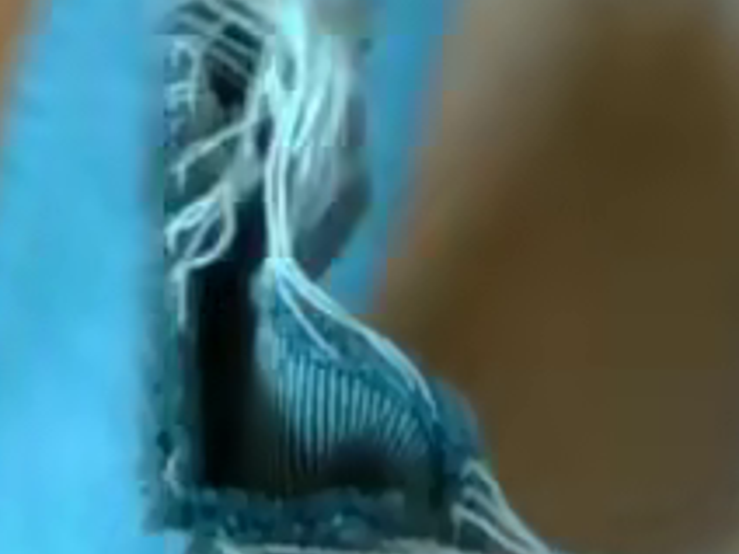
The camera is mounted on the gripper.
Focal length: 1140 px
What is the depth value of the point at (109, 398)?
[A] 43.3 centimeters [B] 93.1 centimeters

A

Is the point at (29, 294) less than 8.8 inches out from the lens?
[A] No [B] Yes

A

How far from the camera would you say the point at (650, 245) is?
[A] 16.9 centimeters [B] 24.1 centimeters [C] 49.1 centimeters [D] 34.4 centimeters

D

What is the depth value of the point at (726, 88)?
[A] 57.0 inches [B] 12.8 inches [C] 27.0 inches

B

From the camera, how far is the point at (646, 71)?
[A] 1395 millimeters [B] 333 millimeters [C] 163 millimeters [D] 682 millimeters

B

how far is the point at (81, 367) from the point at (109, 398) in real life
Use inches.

0.7 inches

